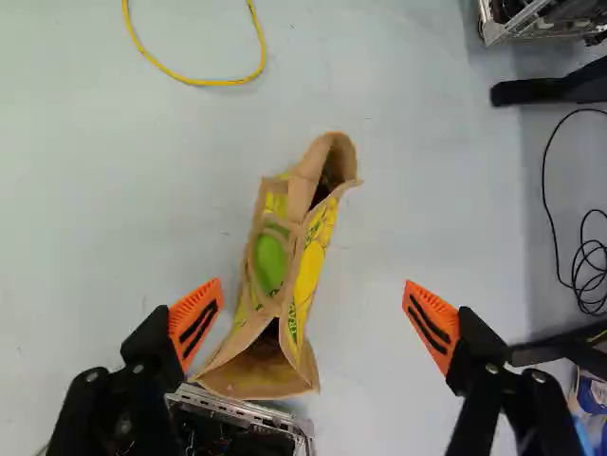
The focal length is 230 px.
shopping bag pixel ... (271, 262)
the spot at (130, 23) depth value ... 55.3 centimetres
